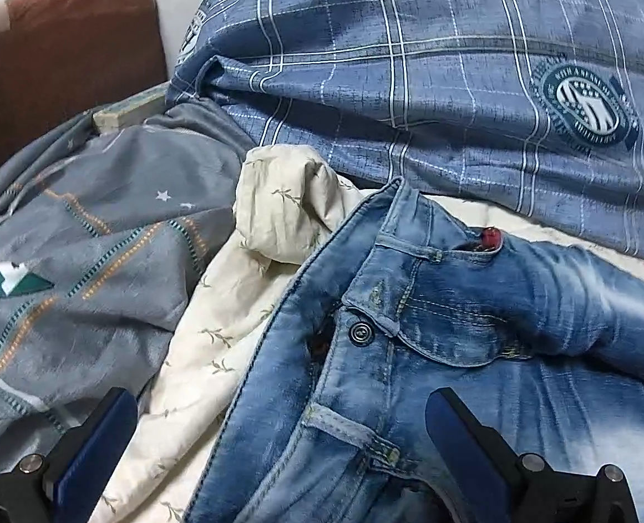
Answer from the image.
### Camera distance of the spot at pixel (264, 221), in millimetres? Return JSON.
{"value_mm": 268}

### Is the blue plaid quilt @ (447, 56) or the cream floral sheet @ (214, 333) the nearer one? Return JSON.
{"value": "cream floral sheet"}

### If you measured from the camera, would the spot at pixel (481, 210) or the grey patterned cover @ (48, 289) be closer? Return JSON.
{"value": "grey patterned cover @ (48, 289)"}

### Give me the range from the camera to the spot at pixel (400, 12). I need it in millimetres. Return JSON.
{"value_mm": 339}

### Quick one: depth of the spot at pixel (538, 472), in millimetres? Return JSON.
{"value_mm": 59}

